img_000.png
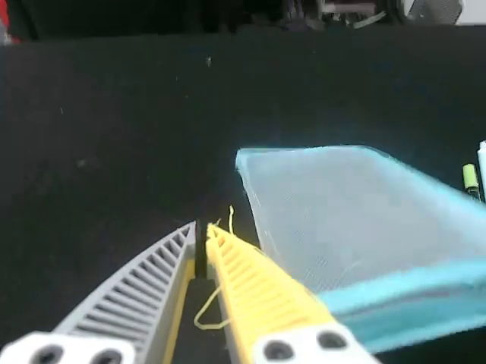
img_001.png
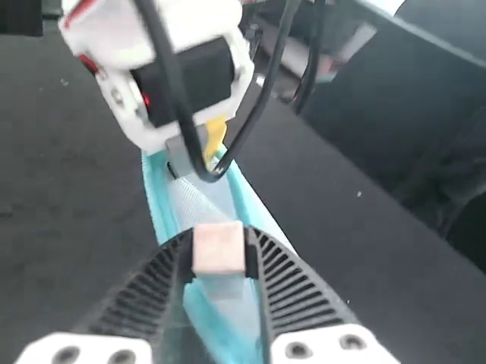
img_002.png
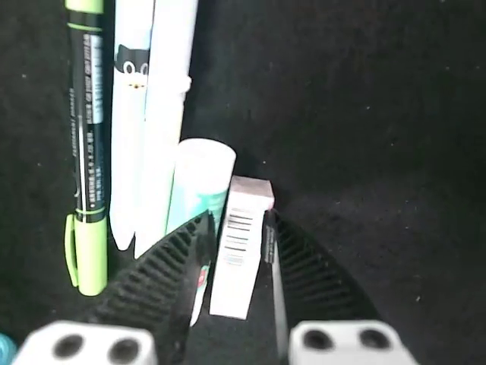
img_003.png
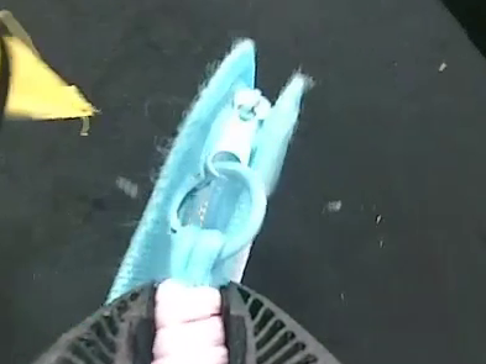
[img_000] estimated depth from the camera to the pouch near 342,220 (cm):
29.2
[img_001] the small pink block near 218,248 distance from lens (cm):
11.8
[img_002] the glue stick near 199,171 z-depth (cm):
12.2
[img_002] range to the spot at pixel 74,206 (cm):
14.4
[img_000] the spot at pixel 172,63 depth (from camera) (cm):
46.0
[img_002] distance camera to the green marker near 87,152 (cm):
12.6
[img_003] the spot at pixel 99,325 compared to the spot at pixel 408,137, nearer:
spot at pixel 99,325
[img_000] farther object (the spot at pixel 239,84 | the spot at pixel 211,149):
spot at pixel 239,84
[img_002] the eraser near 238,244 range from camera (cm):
13.3
